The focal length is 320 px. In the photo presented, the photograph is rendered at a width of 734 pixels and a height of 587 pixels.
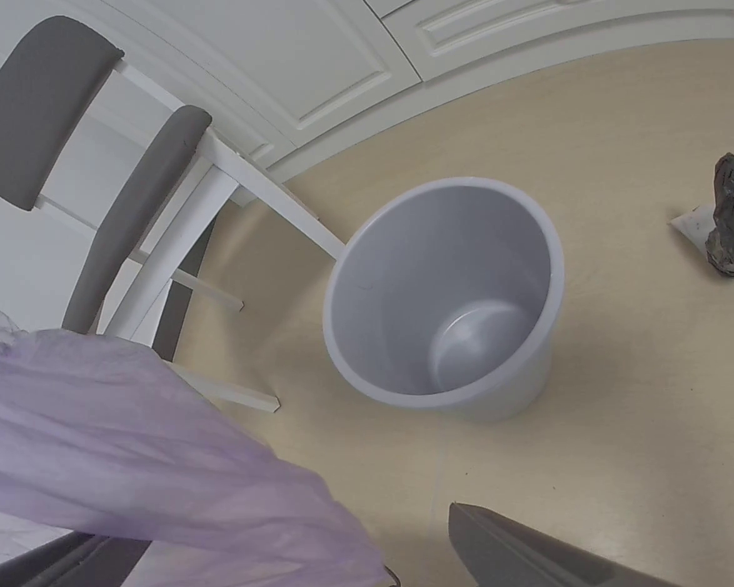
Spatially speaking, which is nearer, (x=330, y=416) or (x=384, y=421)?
(x=384, y=421)

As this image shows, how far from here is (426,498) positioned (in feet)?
1.345

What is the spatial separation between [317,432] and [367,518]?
0.604 ft

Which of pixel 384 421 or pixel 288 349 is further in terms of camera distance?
pixel 288 349

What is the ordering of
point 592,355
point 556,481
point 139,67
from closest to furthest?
point 556,481
point 592,355
point 139,67

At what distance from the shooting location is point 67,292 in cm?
76.4

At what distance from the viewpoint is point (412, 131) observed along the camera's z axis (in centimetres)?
81.0

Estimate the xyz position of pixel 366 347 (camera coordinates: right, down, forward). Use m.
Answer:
(0.001, 0.061, 0.368)

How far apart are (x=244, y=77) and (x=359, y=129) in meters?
0.335

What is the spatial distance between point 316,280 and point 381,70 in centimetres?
52.3

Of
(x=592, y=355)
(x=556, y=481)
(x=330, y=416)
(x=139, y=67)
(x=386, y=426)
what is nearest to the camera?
(x=556, y=481)

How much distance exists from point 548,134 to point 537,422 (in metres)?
0.519

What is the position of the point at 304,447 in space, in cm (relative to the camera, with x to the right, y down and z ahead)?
(-11.1, 29.1, 56.0)

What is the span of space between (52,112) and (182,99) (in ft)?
1.334

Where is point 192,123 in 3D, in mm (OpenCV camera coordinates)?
(-173, -188, 298)

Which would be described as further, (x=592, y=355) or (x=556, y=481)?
(x=592, y=355)

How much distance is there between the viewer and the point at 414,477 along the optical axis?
43.5 centimetres

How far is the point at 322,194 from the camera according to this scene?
90.9 cm

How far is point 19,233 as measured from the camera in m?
0.656

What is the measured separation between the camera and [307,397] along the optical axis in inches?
24.11

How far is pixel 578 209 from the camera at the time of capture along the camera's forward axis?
49.0cm

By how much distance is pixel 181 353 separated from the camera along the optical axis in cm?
101.5

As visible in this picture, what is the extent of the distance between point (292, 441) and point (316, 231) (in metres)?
0.402
